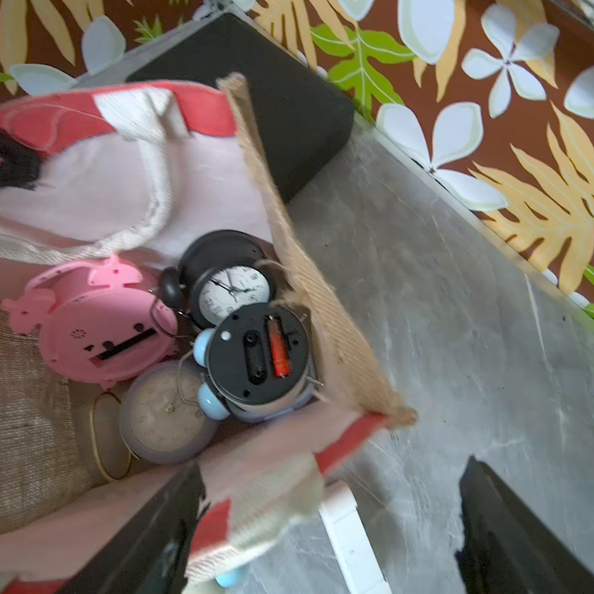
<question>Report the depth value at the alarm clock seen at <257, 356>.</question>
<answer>280 millimetres</answer>
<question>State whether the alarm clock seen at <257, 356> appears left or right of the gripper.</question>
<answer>left</answer>
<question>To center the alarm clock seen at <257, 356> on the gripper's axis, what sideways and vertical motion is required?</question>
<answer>left: 58 millimetres, then down: 79 millimetres</answer>
